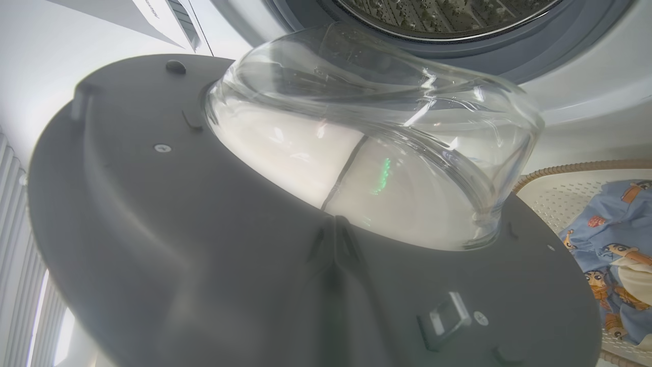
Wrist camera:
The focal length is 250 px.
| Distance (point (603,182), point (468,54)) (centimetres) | 25.5 |
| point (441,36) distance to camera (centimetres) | 32.2 |
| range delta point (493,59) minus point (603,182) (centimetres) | -5.0 |
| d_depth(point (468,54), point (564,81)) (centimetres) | 3.9 |
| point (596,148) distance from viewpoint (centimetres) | 30.7 |
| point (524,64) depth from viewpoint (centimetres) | 24.4 |
